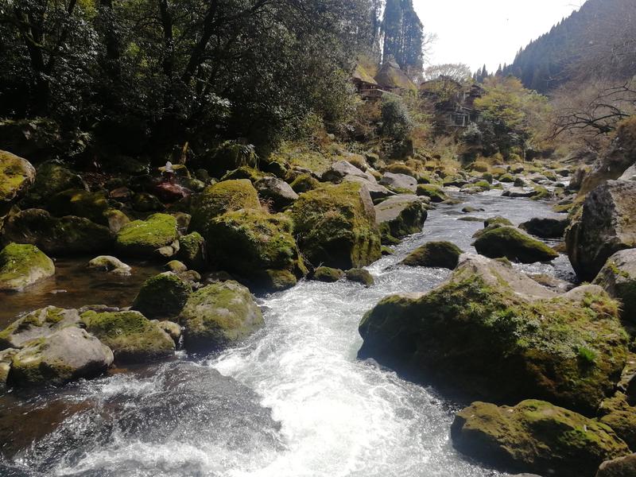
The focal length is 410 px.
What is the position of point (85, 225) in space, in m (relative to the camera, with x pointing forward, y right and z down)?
(9.75, -5.47, -0.31)

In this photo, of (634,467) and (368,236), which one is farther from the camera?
(368,236)

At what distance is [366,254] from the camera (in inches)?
417

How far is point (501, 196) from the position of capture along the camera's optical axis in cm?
2553

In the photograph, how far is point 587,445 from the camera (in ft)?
12.3

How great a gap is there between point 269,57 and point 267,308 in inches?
381

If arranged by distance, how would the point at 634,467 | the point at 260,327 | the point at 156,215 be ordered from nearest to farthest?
the point at 634,467 < the point at 260,327 < the point at 156,215

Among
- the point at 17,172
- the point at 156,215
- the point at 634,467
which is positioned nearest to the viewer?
the point at 634,467

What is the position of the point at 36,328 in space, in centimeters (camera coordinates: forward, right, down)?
(593, -403, 129)

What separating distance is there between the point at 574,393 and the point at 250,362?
3987 millimetres

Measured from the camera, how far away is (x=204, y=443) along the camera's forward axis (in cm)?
433

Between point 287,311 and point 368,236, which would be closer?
point 287,311

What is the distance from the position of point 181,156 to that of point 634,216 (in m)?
14.3

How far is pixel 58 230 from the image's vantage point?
31.1 ft

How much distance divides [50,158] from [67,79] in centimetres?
241

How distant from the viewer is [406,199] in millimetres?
15227

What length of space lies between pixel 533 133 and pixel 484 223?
124 feet

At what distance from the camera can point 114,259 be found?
8992 mm

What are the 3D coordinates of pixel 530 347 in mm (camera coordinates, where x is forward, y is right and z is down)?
(4770, 2445, 1257)

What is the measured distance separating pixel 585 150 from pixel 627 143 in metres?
26.4

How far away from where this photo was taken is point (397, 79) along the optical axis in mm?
50312

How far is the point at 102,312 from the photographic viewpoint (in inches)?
268

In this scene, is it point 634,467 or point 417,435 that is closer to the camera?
point 634,467
